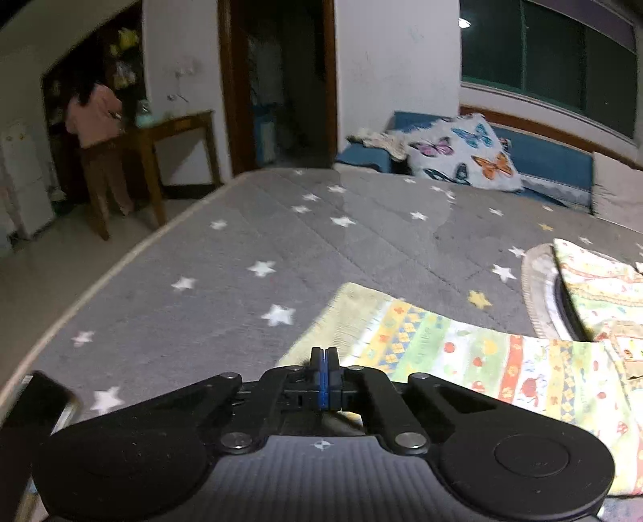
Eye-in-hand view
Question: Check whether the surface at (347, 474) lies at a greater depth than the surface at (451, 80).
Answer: no

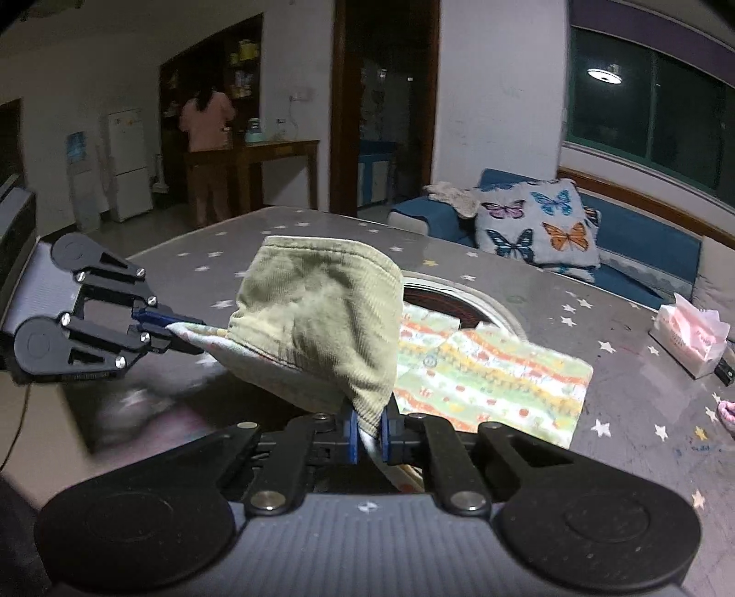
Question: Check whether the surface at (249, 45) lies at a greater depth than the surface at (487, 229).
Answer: yes

